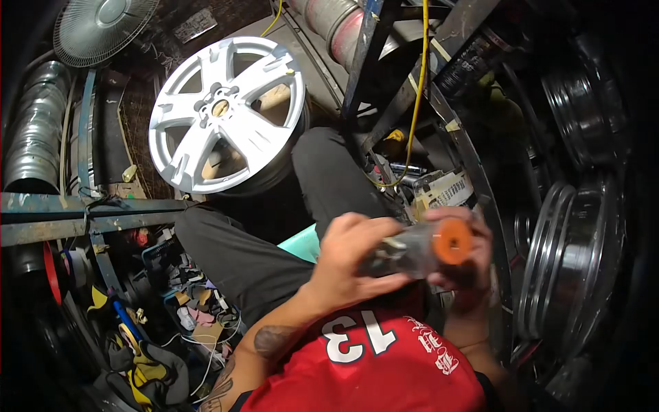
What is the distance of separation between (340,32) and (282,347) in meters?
0.856

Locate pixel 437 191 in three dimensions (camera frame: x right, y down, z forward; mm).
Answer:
(405, -39, 647)

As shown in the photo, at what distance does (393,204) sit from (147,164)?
118.8cm

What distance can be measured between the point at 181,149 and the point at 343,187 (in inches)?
17.08

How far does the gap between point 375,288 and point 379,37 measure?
1.564 feet

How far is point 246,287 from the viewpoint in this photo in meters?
0.398

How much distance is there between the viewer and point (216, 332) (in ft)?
2.392

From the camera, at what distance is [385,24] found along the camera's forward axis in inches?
11.46

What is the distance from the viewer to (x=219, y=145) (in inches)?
26.13

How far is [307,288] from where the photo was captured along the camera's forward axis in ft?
0.898

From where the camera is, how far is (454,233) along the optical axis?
0.449ft

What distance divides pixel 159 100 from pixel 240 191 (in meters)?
0.432

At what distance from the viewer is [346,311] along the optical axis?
0.351 m

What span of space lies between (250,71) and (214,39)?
0.932 m

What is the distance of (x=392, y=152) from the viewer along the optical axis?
2.806 ft

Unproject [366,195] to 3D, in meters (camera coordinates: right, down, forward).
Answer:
(0.094, -0.014, 0.421)

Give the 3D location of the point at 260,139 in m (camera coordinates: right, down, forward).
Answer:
(-0.137, -0.144, 0.456)

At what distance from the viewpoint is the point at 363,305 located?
357 millimetres
